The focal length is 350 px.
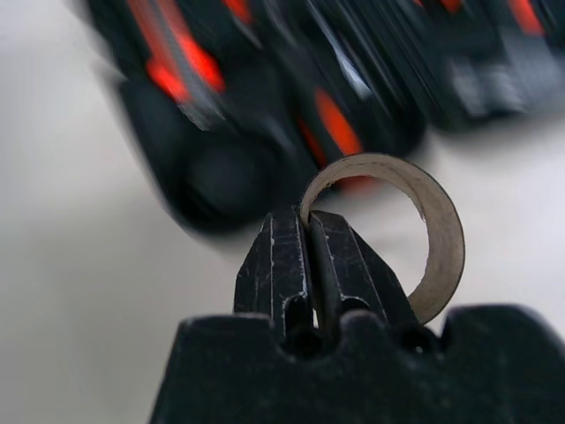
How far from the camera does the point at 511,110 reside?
0.182m

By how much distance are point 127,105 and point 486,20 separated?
19.9cm

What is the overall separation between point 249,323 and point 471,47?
20.3 centimetres

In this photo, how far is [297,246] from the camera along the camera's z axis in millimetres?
78

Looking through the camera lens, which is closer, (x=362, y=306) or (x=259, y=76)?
(x=362, y=306)

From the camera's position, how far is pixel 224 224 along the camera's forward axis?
0.160 metres

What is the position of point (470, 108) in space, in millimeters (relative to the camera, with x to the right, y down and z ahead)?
(102, -54, 183)

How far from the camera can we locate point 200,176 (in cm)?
16.1

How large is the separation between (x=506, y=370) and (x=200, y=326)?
0.158 feet

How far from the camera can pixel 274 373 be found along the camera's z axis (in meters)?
0.052

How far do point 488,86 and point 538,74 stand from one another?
0.030m

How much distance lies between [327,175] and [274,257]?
70mm

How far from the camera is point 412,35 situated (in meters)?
0.190

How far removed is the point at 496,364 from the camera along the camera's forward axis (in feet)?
0.169

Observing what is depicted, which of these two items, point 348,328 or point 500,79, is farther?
point 500,79

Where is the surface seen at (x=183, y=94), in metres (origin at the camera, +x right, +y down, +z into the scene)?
(-0.047, -0.057, 0.171)

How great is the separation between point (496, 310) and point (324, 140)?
12.1cm

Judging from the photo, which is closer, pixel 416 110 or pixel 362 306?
pixel 362 306

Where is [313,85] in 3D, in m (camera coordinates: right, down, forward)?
(0.018, -0.064, 0.178)

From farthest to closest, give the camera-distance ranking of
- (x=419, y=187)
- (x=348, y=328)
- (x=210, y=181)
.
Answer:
(x=210, y=181), (x=419, y=187), (x=348, y=328)

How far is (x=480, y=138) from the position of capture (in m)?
0.194

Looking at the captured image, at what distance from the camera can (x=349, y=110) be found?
17.5 cm

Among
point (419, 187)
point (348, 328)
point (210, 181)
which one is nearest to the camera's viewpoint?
point (348, 328)
